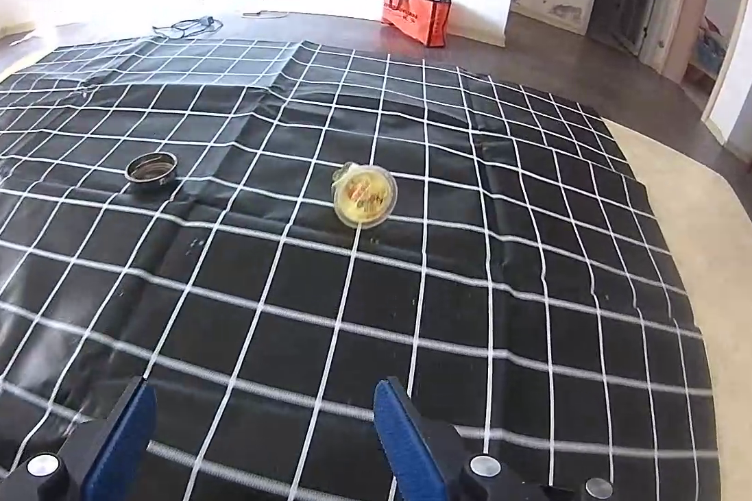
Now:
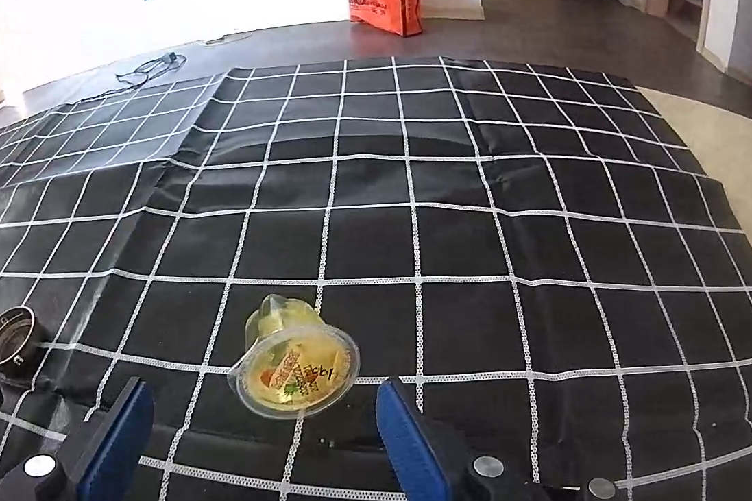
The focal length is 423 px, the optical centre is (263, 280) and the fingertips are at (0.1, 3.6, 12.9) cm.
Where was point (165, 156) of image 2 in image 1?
[263, 86]
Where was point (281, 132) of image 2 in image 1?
[344, 90]
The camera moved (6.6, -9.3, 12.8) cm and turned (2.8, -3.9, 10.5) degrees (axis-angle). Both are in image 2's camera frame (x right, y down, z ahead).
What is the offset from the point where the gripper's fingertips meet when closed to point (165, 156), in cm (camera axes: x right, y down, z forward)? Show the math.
In image 1: (263, 86)
Lens distortion: small
Without the rotation = (263, 86) rotated by (-2.8, 3.9, -10.5) degrees = (259, 111)
Disparity in x = 259 - 165 = 94 px
Pixels from centre = 259 - 263 = -4 px
Depth = (focal length × move right - pixels from centre × move ahead) / disparity = (423 × 6.6 - (-4) × 12.8) / 94 = (2791.8 - (-51.2)) / 94 = 2843 / 94 = 30.2 cm
Right of the camera ≈ -7.4 cm
Down from the camera ≈ -9.3 cm
From the fingertips = (right, down, depth) - fingertips = (-7.4, -9.3, 30.2) - (0.1, 3.6, 12.9) = (-7.5, -12.9, 17.3) cm
Between the fingers? no
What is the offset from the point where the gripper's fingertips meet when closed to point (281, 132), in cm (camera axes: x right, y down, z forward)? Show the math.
In image 1: (344, 90)
Lens distortion: too large to triangulate
Depth ≈ 30.3 cm
Right of the camera ≈ 1.3 cm
Down from the camera ≈ -11.1 cm
From the fingertips = (right, down, depth) - fingertips = (1.3, -11.1, 30.3) - (0.1, 3.6, 12.9) = (1.2, -14.7, 17.4) cm
Between the fingers? no
